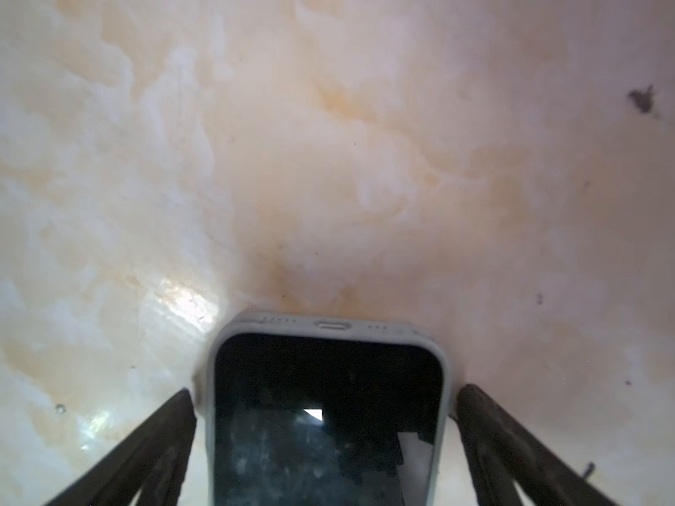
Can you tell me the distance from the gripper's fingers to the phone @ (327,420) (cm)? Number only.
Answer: 0.5
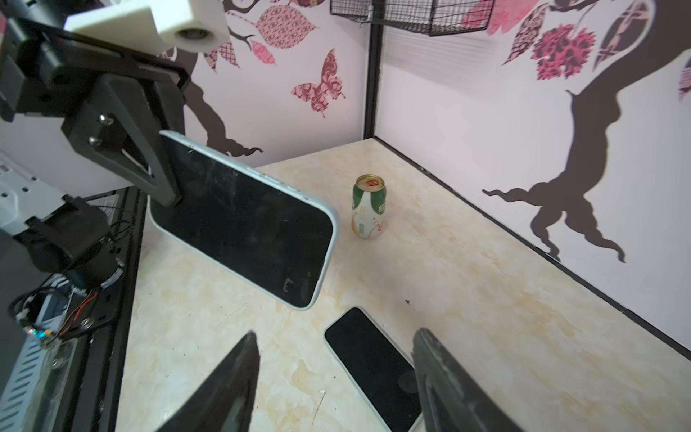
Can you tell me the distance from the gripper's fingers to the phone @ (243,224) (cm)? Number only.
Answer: 10.4
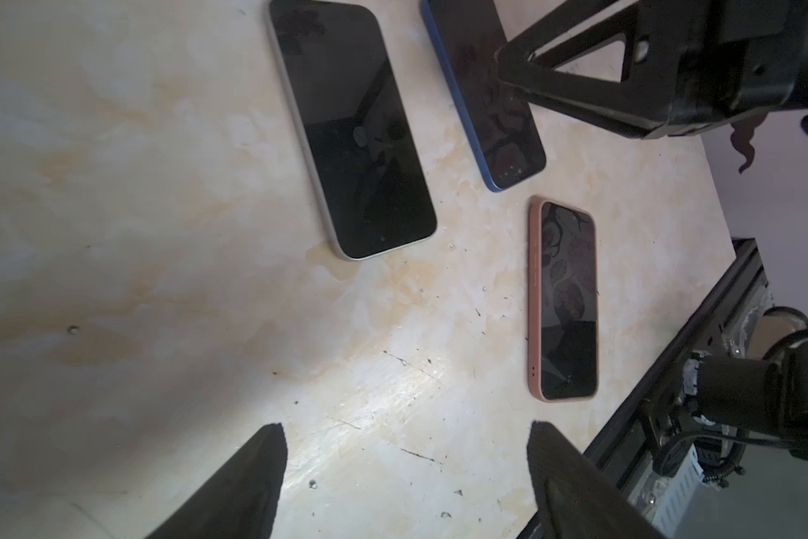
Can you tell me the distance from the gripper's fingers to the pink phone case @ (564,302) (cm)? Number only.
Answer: 21.6
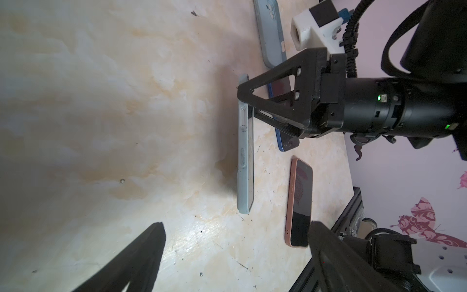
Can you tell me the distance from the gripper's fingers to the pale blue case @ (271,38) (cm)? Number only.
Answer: 35.9
